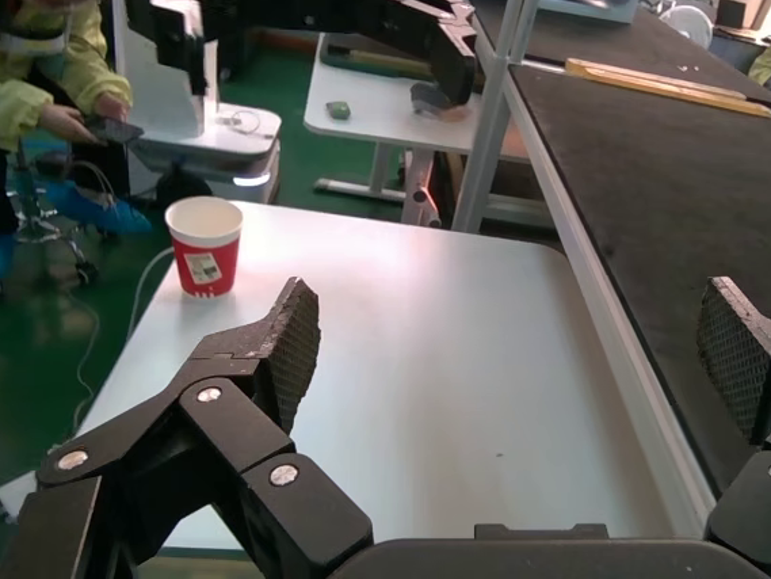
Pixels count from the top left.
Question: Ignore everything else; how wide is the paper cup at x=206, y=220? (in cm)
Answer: 6.8

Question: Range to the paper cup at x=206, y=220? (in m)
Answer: 0.679

